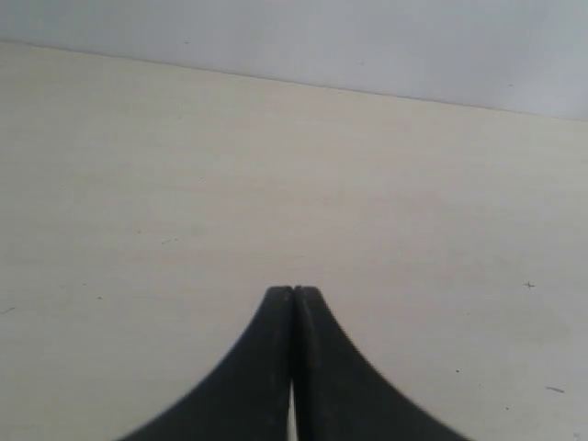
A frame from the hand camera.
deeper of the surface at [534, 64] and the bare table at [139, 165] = the surface at [534, 64]
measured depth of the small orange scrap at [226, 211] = no small orange scrap in this image
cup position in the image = not found
